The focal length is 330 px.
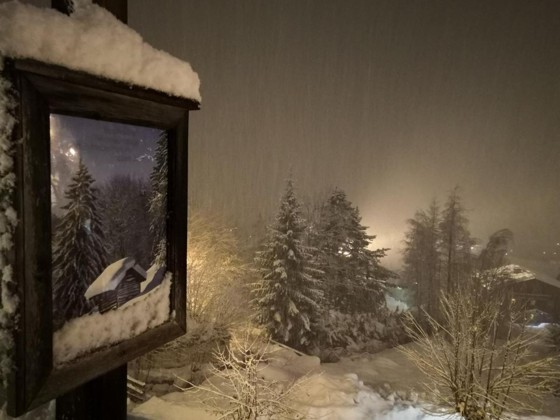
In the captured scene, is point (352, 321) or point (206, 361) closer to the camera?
point (206, 361)

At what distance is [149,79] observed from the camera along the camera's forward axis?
1.44 m

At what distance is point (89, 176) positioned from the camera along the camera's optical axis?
1.36 metres

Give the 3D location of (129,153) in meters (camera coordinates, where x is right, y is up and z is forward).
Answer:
(-0.68, 0.25, 1.50)

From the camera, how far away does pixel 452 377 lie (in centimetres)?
842

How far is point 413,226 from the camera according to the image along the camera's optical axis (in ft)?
90.1

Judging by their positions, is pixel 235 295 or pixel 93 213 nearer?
pixel 93 213

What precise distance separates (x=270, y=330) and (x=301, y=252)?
16.4 ft

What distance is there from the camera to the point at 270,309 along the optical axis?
20047 millimetres

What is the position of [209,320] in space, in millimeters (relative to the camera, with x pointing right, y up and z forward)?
(-3236, -5052, 15211)

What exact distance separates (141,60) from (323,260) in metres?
23.7

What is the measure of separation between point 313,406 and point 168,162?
11.3 metres

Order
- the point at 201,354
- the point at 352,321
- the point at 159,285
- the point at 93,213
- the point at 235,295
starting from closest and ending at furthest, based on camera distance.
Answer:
the point at 93,213, the point at 159,285, the point at 201,354, the point at 235,295, the point at 352,321

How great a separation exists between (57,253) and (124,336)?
19.1 inches

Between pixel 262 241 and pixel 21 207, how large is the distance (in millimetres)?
23115

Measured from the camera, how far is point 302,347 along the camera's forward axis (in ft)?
65.9

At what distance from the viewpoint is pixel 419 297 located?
2770 centimetres

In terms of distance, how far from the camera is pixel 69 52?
1.14 metres

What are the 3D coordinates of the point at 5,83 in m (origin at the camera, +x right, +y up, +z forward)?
(-0.87, 0.40, 1.05)

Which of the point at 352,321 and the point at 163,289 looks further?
the point at 352,321

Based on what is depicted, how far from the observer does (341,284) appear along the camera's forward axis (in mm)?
23781

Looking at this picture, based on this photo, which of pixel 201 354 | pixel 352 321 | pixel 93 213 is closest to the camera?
pixel 93 213

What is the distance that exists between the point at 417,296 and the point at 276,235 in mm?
15097
